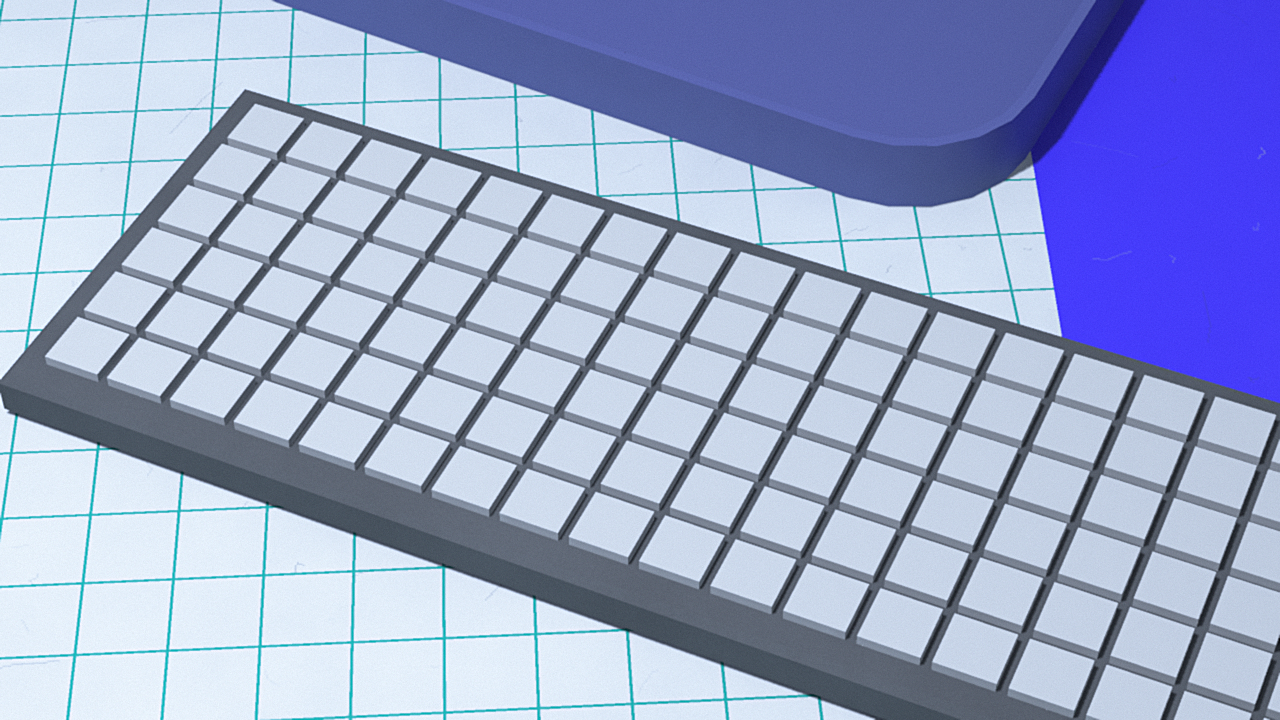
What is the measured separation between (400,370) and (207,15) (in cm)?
18.4

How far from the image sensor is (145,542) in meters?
0.68

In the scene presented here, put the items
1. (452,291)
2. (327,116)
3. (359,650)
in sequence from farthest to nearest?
(327,116) > (452,291) > (359,650)

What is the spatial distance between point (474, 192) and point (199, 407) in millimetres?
108

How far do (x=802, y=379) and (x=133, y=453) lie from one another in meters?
0.18

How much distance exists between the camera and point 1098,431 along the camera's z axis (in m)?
0.68

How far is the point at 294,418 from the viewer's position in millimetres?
687

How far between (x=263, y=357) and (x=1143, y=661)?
24.0cm

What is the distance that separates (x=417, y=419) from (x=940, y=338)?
140 mm

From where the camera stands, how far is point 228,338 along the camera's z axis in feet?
2.32

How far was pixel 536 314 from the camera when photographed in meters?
0.71

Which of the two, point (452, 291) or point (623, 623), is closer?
point (623, 623)

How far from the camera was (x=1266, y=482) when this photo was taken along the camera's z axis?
67.1cm

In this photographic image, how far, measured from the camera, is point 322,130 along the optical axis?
0.76 metres

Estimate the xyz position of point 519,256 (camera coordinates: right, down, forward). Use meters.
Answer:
(-0.033, -0.028, 0.728)

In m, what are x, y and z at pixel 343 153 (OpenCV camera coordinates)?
(-0.084, -0.059, 0.758)

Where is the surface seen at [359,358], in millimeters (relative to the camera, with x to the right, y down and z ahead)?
(-74, 0, 706)

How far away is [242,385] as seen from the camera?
0.69 m

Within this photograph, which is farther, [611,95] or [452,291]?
[611,95]

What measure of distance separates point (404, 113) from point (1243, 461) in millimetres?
272

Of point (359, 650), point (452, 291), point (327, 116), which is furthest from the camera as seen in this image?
point (327, 116)

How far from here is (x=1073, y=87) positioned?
803 millimetres

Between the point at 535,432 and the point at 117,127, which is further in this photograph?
the point at 117,127
